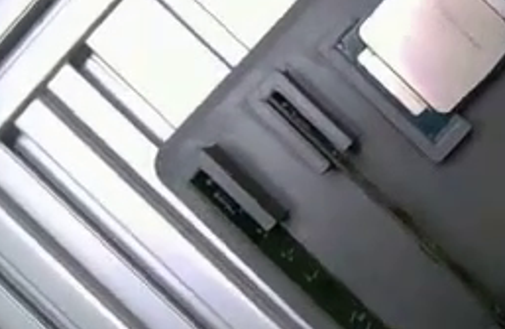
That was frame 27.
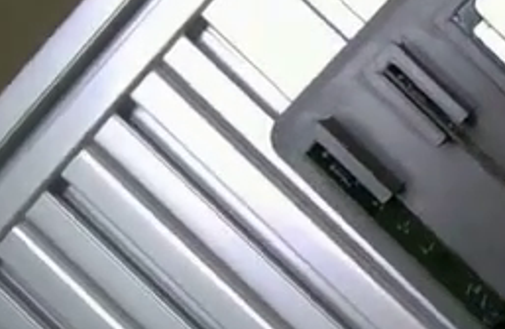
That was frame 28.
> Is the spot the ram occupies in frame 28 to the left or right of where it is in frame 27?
right
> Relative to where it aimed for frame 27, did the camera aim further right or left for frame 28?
left
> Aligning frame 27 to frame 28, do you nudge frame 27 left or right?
right
